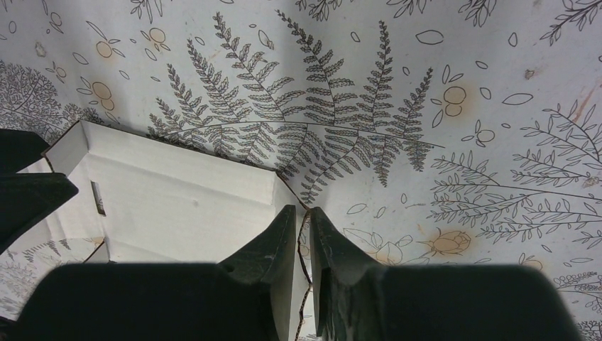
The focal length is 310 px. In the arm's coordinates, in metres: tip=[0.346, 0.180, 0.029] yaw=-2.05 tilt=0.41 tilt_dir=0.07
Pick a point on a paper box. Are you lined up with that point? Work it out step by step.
Paper box: at (176, 204)
Going straight down, the gripper lands at: (313, 184)
Offset right in the image ≈ -0.090 m
Offset up in the image ≈ -0.025 m
Image right, in the arm's axes = (cos(yaw), sin(yaw)) = (cos(-2.05), sin(-2.05)) = (-0.461, -0.887)
Image up, in the arm's axes = (-sin(yaw), cos(yaw)) = (0.887, -0.461)
Move = offset right · image right + offset up · image up = -0.090 · (-0.461, -0.887) + (-0.025) · (0.887, -0.461) = (0.019, 0.091) m
Goal = tip + move = (0.346, 0.180) + (0.019, 0.091) = (0.365, 0.271) m
Length of the move = √(0.019² + 0.091²) = 0.093 m
Lined up (within 0.02 m)? 0.093 ≥ 0.02, so no
